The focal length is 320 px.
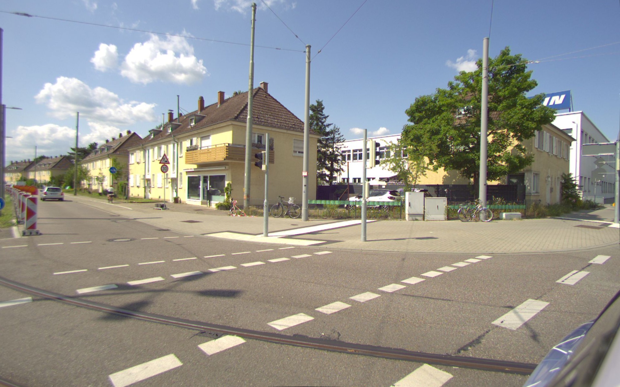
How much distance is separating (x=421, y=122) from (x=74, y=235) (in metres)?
18.0

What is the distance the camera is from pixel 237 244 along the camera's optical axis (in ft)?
31.1

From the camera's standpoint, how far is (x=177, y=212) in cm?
2042

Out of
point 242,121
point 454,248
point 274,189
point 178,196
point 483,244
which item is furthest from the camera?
point 178,196

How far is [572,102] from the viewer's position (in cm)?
3620

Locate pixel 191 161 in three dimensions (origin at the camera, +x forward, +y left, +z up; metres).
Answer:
(26.12, 9.30, 2.26)

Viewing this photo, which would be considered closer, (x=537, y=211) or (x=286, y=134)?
(x=537, y=211)

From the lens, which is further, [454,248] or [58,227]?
[58,227]

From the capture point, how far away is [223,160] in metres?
23.0

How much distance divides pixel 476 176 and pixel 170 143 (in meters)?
27.4

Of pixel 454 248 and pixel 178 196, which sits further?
pixel 178 196

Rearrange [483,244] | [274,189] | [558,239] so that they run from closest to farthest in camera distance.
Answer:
[483,244] → [558,239] → [274,189]

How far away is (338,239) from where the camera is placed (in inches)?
399

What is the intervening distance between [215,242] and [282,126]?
18172 mm

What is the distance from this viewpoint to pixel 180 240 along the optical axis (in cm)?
1017

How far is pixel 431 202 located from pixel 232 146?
13549mm

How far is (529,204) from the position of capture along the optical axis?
57.4ft

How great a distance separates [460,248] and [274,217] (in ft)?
32.7

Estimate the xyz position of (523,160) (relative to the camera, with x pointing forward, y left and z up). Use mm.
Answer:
(18225, -12391, 1602)

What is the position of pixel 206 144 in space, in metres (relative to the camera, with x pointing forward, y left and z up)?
(26.84, 8.29, 3.63)

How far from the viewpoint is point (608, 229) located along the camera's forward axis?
13364 millimetres

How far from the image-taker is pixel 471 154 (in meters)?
17.5

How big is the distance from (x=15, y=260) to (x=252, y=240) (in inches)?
224
